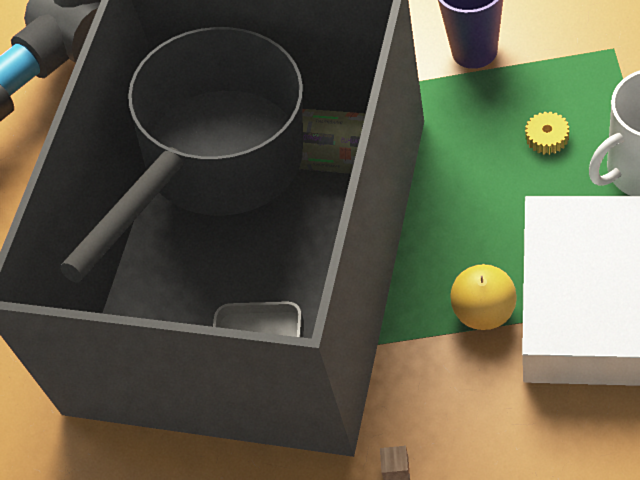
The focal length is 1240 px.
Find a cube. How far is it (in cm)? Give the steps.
Position in the image: (395, 463)
Opposite edges: (381, 464), (408, 462)
Size in the image = √((408 - 381)² + (464 - 462)²) = 27 px
Physical size ≈ 2.6 cm
Distance = focal length × physical size / size in the image = 1240 × 2.6 / 27 = 119.4 cm
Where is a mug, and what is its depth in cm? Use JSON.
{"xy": [622, 140], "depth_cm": 120.7}
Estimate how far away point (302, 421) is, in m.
1.116
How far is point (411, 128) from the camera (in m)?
1.291
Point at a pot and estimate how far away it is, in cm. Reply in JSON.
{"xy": [207, 116], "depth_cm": 130.7}
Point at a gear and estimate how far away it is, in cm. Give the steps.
Position in the image: (547, 133)
Opposite edges: (526, 133), (568, 133)
Size in the image = 568 - 526 = 42 px
Physical size ≈ 4.4 cm
Distance = focal length × physical size / size in the image = 1240 × 4.4 / 42 = 129.9 cm
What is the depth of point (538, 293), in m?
1.162
